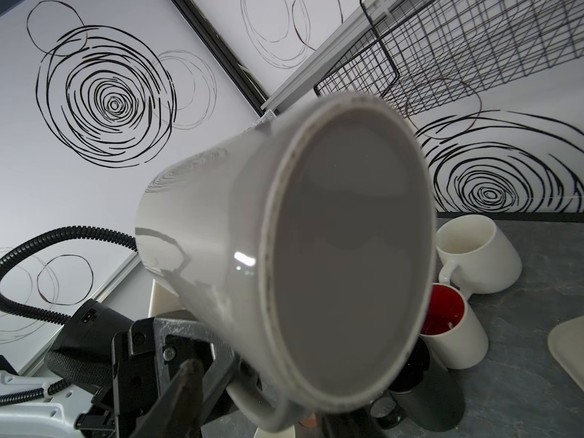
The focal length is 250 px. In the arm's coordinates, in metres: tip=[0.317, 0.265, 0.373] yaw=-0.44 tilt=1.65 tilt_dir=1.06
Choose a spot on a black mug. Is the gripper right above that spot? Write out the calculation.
Black mug: at (426, 392)
Where the gripper would land: (297, 411)
Offset right in the picture ≈ 0.031 m
Offset up in the picture ≈ 0.142 m
Picture right, in the arm's axes = (cos(yaw), sin(yaw)) = (cos(-0.44), sin(-0.44)) = (0.905, -0.426)
Picture up, in the arm's axes = (-sin(yaw), cos(yaw)) = (0.426, 0.905)
Move = offset right × picture right + offset up × picture up = 0.031 × (0.905, -0.426) + 0.142 × (0.426, 0.905) = (0.089, 0.115) m
Target = tip + move = (0.317, 0.265) + (0.089, 0.115) = (0.406, 0.380) m
Distance to move = √(0.089² + 0.115²) = 0.145 m
Lined up (within 0.02 m)? 0.145 ≥ 0.02, so no
